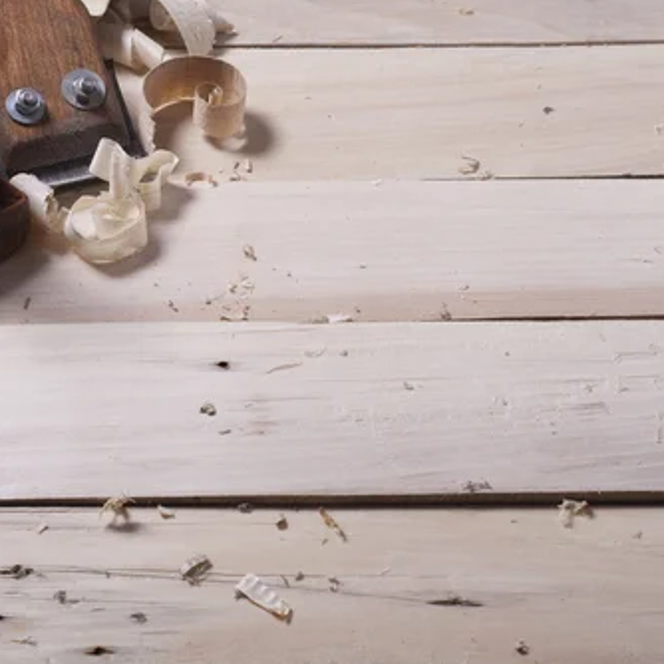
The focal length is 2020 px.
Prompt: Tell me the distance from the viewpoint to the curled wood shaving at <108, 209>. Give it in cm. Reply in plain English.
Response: That's 80.4 cm.

